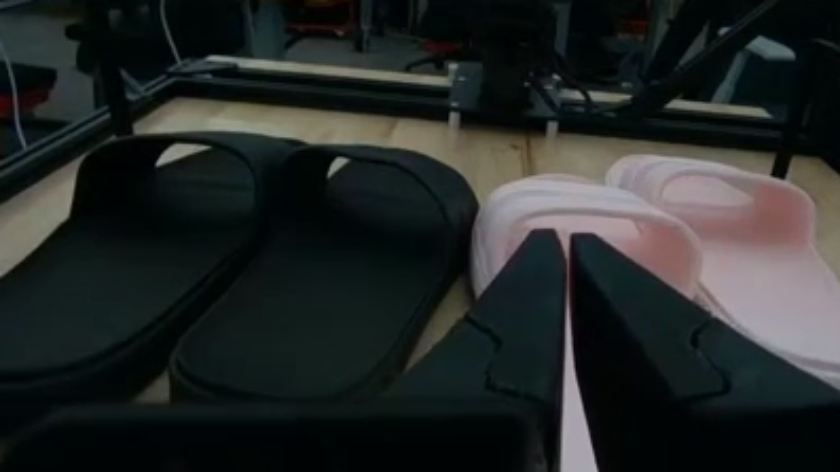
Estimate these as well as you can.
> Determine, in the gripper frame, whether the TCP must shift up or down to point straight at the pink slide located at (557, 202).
Down.
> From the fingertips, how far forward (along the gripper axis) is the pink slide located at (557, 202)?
20.7cm forward.
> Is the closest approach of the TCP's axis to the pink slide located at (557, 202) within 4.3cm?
no
